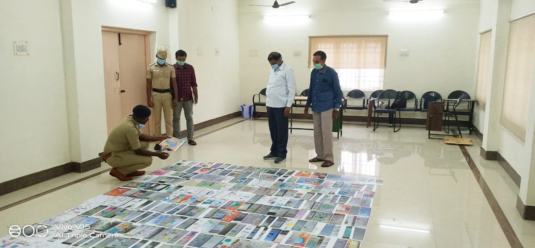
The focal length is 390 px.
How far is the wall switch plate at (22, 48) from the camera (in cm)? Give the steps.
Endpoints: (13, 48), (28, 48)
Physical size ~ 17.7 cm
Apparent size = 28 - 13 = 15 px
Distance from the camera = focal length * physical size / apparent size = 390 * 17.7 / 15 = 460.2 cm
